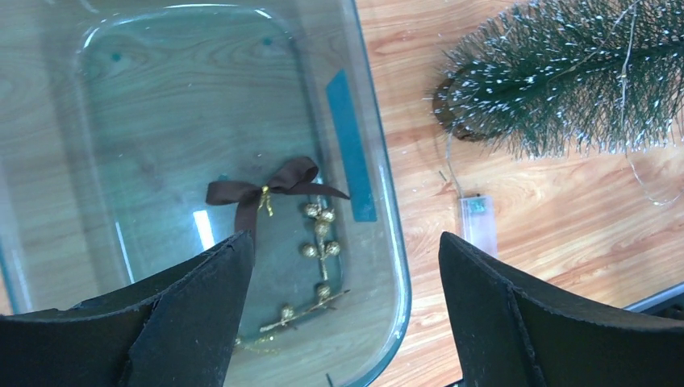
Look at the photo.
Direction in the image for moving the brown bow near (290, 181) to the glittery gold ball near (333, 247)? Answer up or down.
Down
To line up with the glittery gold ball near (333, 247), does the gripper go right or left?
Left
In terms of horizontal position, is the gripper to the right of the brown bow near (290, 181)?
Yes
